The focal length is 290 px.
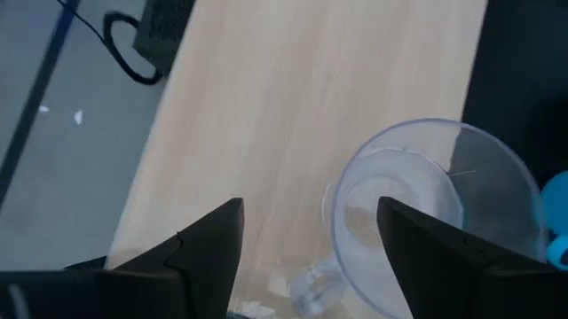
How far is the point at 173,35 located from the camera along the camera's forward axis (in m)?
0.66

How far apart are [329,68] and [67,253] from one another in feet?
4.69

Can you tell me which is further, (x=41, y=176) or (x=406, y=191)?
(x=41, y=176)

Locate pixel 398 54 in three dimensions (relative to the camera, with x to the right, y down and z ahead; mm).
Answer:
(75, -72, 191)

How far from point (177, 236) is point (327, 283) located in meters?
0.13

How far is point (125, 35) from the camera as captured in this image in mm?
1176

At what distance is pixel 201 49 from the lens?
198 millimetres

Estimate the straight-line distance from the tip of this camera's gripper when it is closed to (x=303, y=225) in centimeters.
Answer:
7.3

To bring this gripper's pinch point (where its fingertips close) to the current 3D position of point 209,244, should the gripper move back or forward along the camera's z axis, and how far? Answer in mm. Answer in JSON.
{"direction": "back", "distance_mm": 39}

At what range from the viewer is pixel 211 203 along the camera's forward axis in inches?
7.25

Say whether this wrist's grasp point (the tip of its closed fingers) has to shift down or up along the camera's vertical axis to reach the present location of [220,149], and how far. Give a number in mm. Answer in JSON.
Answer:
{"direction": "up", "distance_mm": 28}

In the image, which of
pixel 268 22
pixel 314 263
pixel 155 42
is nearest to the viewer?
pixel 314 263

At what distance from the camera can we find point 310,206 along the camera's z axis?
0.594 feet

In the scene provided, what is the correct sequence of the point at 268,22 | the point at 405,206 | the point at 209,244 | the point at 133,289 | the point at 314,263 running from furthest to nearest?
the point at 268,22, the point at 314,263, the point at 405,206, the point at 209,244, the point at 133,289

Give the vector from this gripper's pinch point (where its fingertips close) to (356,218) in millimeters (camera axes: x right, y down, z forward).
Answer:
(33, 16, 69)

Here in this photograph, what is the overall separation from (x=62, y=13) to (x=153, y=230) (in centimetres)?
166.1

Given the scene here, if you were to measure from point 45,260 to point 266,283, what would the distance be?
1447mm

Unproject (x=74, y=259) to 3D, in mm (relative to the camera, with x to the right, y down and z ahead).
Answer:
(-877, 401, 1173)

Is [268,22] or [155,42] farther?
[155,42]

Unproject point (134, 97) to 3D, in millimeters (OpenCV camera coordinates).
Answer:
(-662, -281, 1244)

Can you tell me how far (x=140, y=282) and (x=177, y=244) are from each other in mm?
26

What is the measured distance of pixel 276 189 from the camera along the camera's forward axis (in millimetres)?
184

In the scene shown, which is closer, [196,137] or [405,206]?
[405,206]

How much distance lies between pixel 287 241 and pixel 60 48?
5.329 ft

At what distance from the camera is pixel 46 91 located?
4.172 feet

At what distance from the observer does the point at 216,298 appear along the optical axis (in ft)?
0.25

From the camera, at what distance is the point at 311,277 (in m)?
0.17
